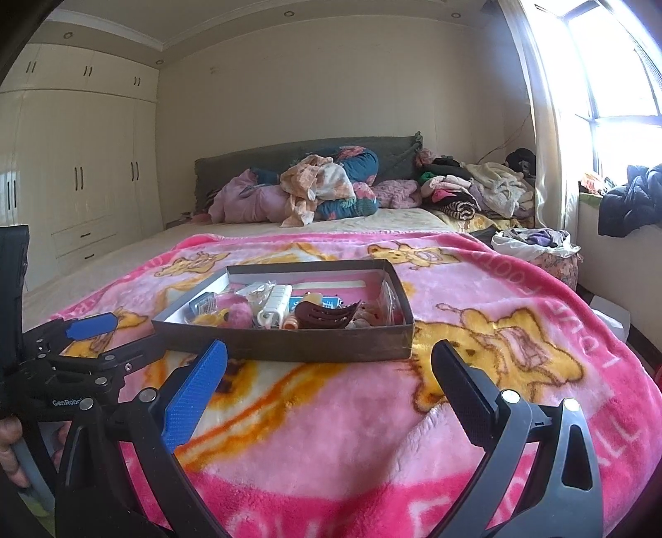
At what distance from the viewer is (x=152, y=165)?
2.310 metres

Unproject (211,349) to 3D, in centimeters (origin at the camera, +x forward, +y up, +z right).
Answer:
(10.0, -3.4, -5.2)

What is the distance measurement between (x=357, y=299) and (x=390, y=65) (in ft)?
8.486

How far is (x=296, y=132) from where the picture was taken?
2.173 m

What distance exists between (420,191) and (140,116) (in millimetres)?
3132

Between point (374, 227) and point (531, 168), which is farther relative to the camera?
point (531, 168)

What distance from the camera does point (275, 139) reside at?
2.210 m

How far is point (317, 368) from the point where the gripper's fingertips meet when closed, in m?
0.122

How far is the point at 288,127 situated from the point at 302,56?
859 mm

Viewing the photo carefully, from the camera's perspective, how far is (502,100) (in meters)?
1.704

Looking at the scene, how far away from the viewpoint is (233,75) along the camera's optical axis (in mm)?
1991

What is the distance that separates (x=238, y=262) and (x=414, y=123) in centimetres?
221.7

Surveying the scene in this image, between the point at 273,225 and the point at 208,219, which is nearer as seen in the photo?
the point at 273,225

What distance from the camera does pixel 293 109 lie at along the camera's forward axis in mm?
2100

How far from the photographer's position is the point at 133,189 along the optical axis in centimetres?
209.9

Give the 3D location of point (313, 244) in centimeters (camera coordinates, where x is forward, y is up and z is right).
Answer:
(71.2, 7.7, -4.4)

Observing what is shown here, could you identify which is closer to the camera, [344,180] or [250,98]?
[344,180]

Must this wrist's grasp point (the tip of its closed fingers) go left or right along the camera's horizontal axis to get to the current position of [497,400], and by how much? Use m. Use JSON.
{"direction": "right", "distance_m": 0.054}

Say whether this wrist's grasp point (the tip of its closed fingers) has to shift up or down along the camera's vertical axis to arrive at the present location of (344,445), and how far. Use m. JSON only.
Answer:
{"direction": "down", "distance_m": 0.091}

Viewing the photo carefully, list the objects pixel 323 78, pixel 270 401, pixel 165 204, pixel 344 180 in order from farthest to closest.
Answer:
pixel 165 204 > pixel 323 78 > pixel 344 180 > pixel 270 401

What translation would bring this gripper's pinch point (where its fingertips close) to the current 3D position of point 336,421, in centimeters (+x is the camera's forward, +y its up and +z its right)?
(4.8, -8.3, 0.4)

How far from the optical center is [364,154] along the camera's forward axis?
4.696 ft

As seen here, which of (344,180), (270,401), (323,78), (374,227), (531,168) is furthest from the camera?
(323,78)

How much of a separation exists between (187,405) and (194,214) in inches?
106.61

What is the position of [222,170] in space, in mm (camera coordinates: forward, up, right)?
(2152, 973, -1019)

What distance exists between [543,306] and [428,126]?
7.657ft

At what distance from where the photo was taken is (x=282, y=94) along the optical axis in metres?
2.052
